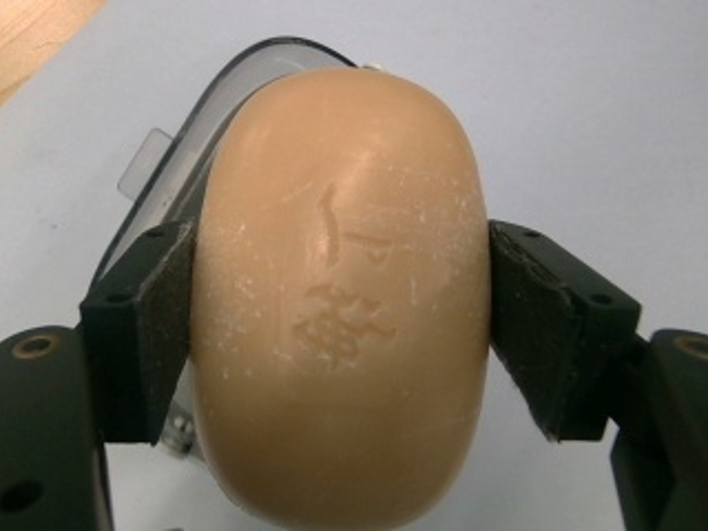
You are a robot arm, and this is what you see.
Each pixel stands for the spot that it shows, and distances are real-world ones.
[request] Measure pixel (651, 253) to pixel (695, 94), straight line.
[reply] 7.3 centimetres.
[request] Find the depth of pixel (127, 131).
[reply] 19.2 centimetres.
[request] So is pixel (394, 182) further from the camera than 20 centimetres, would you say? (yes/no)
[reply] No.
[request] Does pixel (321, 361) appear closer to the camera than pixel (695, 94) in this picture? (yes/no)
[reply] Yes.
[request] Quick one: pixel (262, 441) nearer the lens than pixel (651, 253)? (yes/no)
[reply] Yes.
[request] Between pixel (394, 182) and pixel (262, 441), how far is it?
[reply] 5.0 centimetres.
